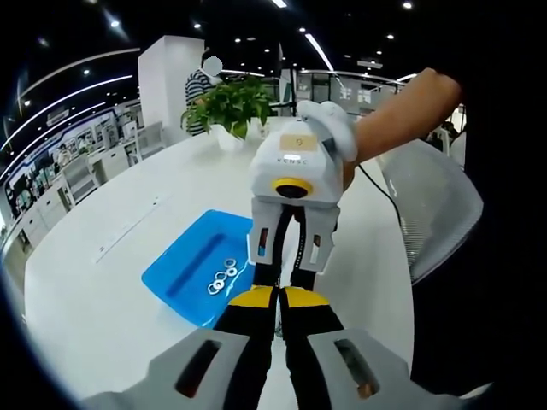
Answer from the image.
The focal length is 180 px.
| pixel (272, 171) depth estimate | 115 mm |
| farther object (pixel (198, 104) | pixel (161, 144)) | pixel (161, 144) |
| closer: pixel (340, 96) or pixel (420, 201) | pixel (420, 201) |
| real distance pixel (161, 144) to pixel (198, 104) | 2045 mm |
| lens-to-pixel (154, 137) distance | 2033 mm |
